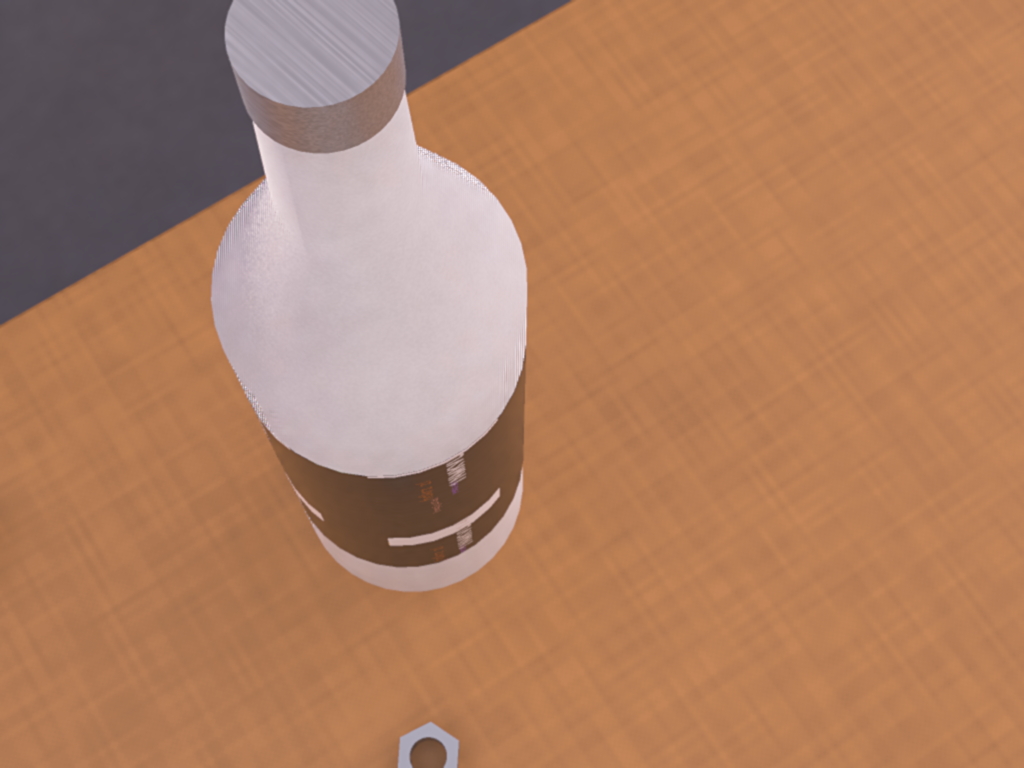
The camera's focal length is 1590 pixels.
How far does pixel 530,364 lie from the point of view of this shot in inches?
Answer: 22.5 inches
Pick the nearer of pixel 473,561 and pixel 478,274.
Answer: Pixel 478,274
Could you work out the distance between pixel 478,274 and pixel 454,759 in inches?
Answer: 8.6 inches
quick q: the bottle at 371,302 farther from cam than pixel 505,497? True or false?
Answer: False
